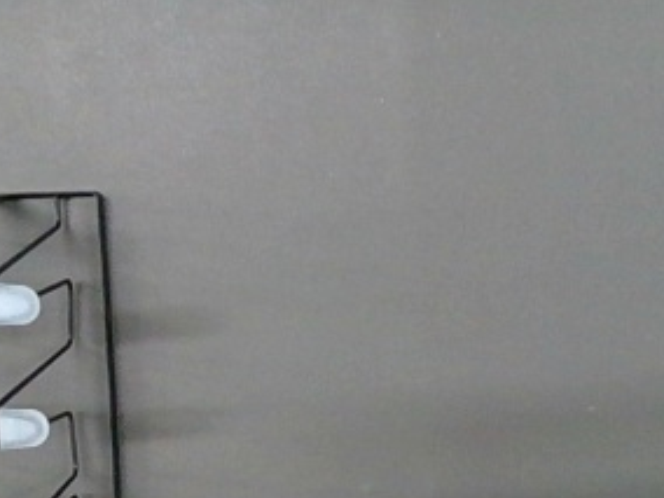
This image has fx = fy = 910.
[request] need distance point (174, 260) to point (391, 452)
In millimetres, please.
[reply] 189 mm
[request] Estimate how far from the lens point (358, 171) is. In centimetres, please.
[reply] 57.6 cm
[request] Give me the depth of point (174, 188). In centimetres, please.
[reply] 57.6 cm
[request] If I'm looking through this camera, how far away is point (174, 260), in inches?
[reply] 22.8 in
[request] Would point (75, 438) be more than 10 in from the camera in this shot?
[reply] Yes
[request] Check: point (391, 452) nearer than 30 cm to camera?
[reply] No
